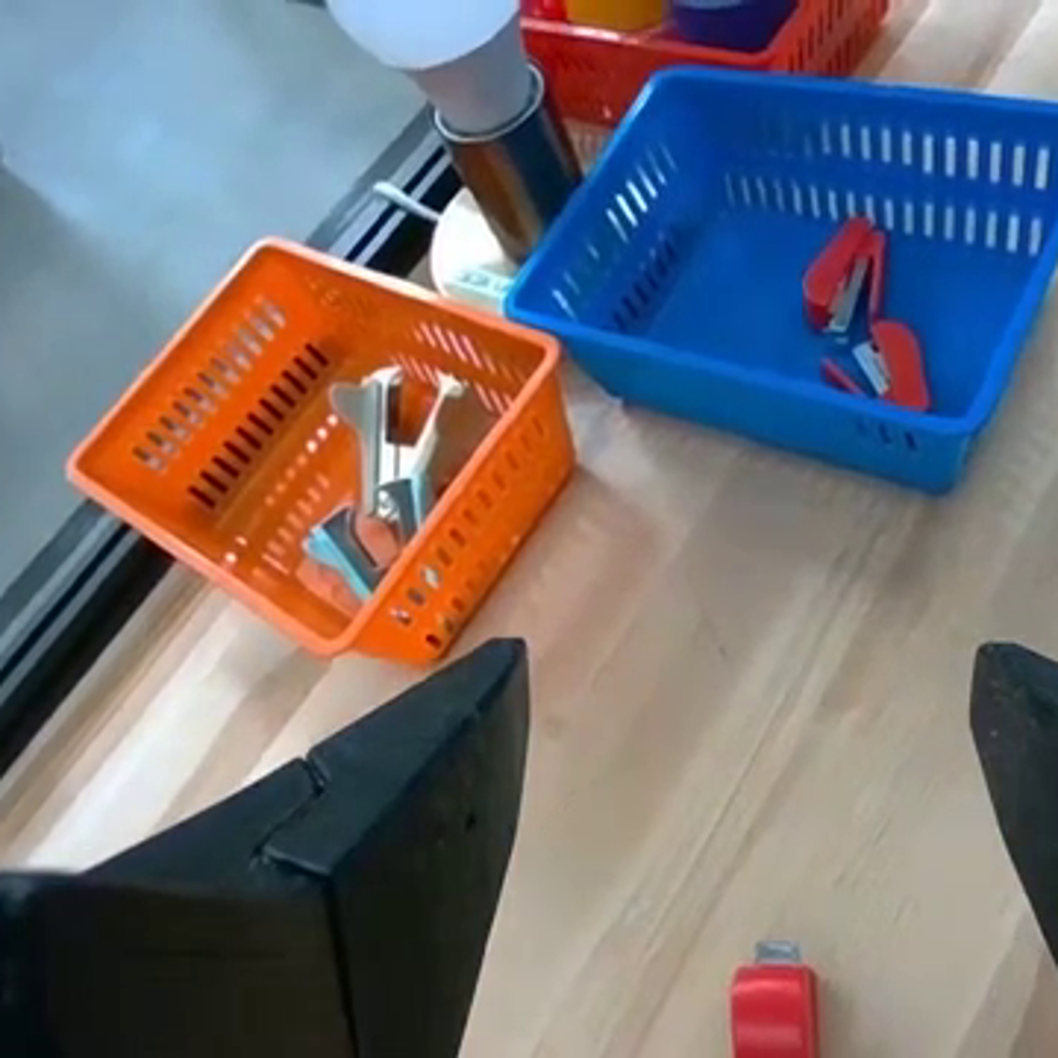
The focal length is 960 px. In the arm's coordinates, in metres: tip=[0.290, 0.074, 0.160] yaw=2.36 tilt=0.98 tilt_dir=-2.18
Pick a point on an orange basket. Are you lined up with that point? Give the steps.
Orange basket: at (324, 442)
Where the gripper would land if it went straight down: (868, 964)
Offset right in the image ≈ -0.185 m
Offset up in the image ≈ 0.193 m
Image right, in the arm's axes = (cos(yaw), sin(yaw)) = (cos(2.36), sin(2.36)) = (-0.710, 0.704)
Image up, in the arm's axes = (-sin(yaw), cos(yaw)) = (-0.704, -0.710)
Move = offset right × image right + offset up × image up = -0.185 × (-0.710, 0.704) + 0.193 × (-0.704, -0.710) = (-0.005, -0.267) m
Target = tip + move = (0.290, 0.074) + (-0.005, -0.267) = (0.285, -0.193) m
Length of the move = √((-0.005)² + (-0.267)²) = 0.267 m
Lined up (within 0.02 m)? 0.267 ≥ 0.02, so no
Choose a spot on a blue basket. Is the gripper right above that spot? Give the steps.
Blue basket: at (824, 251)
Where the gripper would land if it went straight down: (868, 964)
Offset right in the image ≈ 0.013 m (measured in the arm's xy plane; from this camera angle, the point appears left of the landing spot)
Offset up in the image ≈ 0.220 m
Image right, in the arm's axes = (cos(yaw), sin(yaw)) = (cos(2.36), sin(2.36)) = (-0.710, 0.704)
Image up, in the arm's axes = (-sin(yaw), cos(yaw)) = (-0.704, -0.710)
Move = offset right × image right + offset up × image up = 0.013 × (-0.710, 0.704) + 0.220 × (-0.704, -0.710) = (-0.164, -0.147) m
Target = tip + move = (0.290, 0.074) + (-0.164, -0.147) = (0.126, -0.073) m
Length of the move = √((-0.164)² + (-0.147)²) = 0.220 m
Lined up (within 0.02 m)? 0.220 ≥ 0.02, so no
